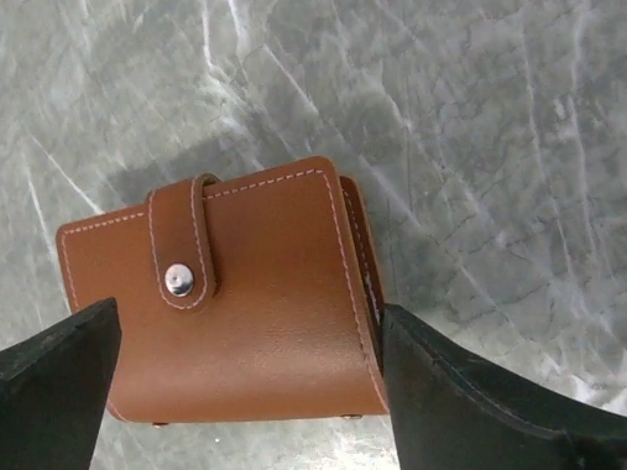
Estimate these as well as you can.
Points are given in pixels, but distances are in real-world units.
Please estimate how far the point at (565, 46) lies from the point at (235, 14).
=> 90mm
Which of these is closer to the viewer: the point at (235, 14) or the point at (388, 398)?
=> the point at (388, 398)
Report the depth value at the point at (439, 82).
=> 145mm
How far is the point at (178, 329) from where the picture was taken?
=> 163mm
